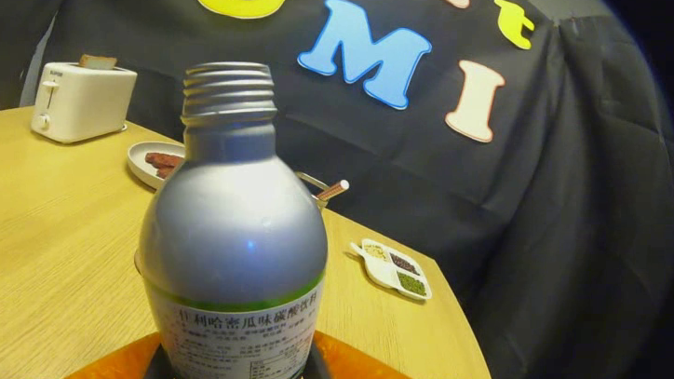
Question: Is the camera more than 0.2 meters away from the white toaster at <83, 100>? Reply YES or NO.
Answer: YES

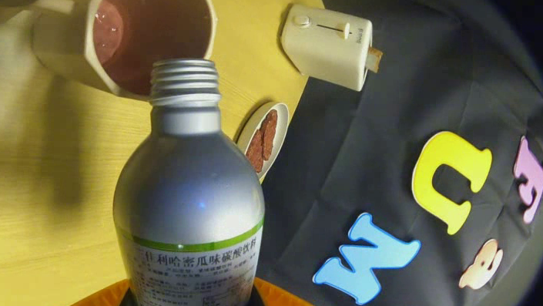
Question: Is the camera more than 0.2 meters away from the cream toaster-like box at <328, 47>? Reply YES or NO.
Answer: YES

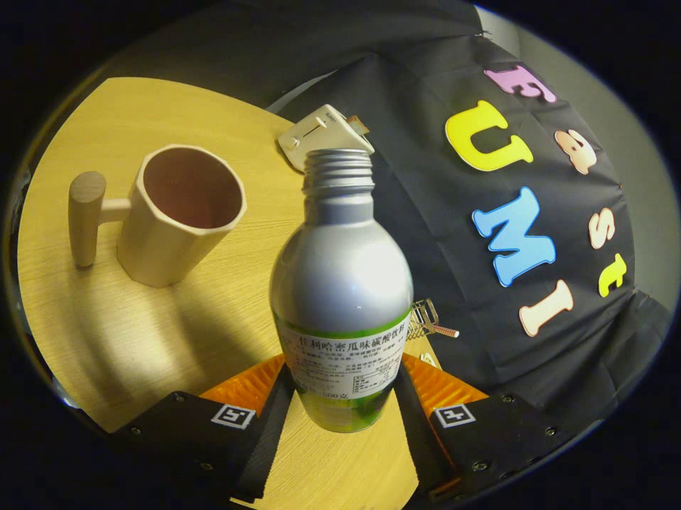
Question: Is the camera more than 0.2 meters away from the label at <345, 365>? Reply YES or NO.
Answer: NO

